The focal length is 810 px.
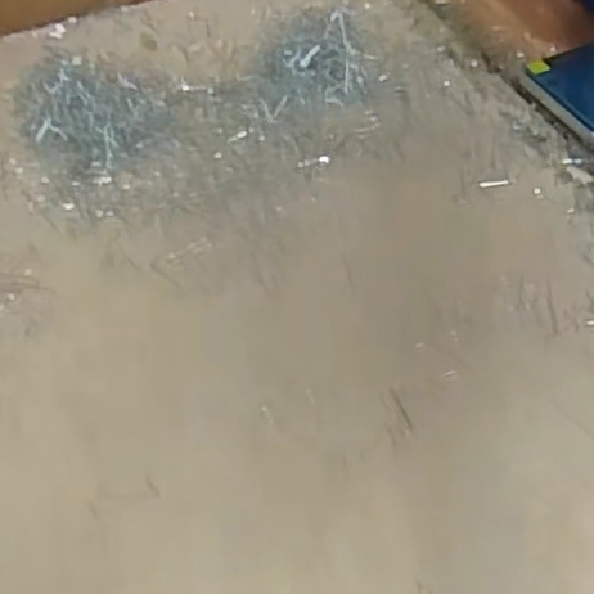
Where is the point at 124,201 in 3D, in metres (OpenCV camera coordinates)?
(-0.117, -0.065, 0.614)

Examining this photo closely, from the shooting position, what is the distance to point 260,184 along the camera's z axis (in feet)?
2.018

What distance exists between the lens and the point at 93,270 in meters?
0.573

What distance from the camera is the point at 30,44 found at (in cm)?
77.4

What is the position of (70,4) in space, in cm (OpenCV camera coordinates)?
(-19.4, -25.9, 80.5)

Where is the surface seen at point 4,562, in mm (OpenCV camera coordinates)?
(-145, 136, 433)

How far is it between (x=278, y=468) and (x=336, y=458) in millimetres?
32

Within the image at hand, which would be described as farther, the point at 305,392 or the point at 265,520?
the point at 305,392

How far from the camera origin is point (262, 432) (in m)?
0.473

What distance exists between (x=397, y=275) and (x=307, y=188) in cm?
10.7

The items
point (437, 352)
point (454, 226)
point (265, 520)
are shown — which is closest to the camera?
point (265, 520)

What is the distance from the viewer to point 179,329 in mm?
538

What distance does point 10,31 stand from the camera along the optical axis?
31.48 inches

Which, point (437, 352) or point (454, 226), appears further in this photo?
point (454, 226)

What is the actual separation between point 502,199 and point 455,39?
8.21 inches

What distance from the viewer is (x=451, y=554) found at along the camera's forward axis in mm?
399

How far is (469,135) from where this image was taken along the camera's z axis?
0.629 metres

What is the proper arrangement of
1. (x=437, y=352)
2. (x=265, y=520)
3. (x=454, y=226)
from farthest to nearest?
(x=454, y=226), (x=437, y=352), (x=265, y=520)

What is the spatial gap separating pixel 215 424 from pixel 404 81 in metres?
0.349

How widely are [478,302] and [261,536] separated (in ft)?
0.667

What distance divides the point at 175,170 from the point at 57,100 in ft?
0.334

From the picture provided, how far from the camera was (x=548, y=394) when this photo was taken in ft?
1.506

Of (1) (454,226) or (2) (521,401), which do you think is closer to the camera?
(2) (521,401)
